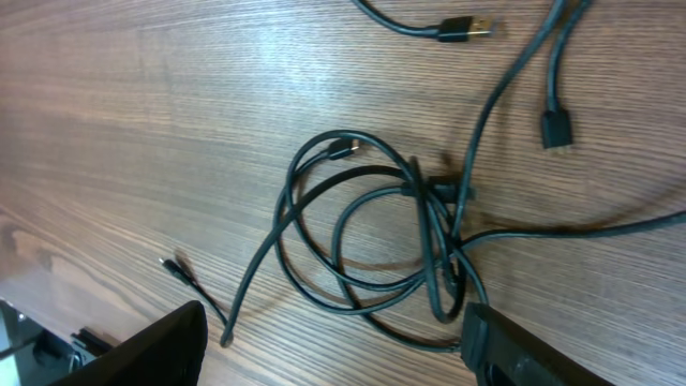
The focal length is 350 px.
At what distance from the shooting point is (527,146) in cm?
21.4

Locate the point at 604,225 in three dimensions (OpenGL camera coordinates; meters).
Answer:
(0.158, -0.020, -0.205)

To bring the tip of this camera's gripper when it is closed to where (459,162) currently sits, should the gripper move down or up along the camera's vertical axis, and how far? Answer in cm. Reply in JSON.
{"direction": "up", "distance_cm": 5.5}

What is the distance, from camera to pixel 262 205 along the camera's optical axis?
1.073 ft

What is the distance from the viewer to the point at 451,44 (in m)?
0.221

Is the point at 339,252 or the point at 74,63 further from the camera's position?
the point at 74,63

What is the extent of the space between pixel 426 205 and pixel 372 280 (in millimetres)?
90

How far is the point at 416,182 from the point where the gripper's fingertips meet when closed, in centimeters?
15.7

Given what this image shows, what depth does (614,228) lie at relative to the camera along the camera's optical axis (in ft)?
0.659

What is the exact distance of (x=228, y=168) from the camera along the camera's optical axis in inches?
13.22

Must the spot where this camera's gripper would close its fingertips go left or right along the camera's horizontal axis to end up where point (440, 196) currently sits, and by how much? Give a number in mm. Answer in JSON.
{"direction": "right", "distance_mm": 70}

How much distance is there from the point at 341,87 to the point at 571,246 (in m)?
0.189

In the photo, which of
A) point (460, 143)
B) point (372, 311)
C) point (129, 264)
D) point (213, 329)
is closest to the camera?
point (460, 143)

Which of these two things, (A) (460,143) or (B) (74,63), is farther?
(B) (74,63)

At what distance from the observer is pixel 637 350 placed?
0.212 metres

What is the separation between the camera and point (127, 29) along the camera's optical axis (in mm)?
359

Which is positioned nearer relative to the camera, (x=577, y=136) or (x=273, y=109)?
(x=577, y=136)

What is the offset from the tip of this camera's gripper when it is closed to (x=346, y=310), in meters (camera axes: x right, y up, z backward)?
(0.007, -0.068, -0.208)

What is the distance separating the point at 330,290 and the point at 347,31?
214mm

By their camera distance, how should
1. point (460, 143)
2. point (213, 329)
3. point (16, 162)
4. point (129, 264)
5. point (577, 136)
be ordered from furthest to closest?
point (16, 162), point (129, 264), point (213, 329), point (460, 143), point (577, 136)

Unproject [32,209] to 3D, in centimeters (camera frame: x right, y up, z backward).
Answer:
(-50.1, -2.8, -56.1)

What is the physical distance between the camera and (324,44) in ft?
0.858

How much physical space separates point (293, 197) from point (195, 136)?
0.418 ft

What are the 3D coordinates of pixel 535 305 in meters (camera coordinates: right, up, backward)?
(0.133, -0.076, -0.234)

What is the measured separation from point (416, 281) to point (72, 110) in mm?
470

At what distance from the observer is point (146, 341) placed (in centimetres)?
6.7

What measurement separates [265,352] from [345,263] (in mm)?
160
